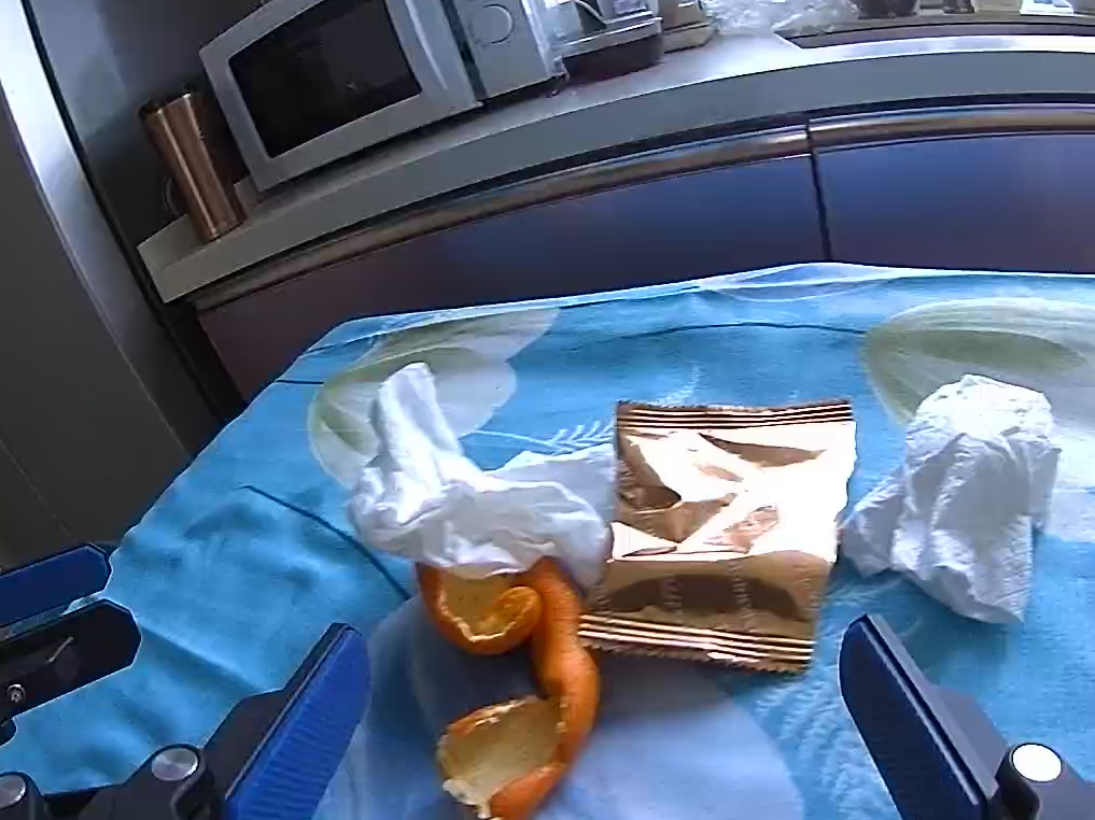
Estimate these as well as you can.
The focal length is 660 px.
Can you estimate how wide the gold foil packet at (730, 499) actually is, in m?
It measures about 0.070m.
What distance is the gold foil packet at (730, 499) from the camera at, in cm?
20.4cm from the camera.
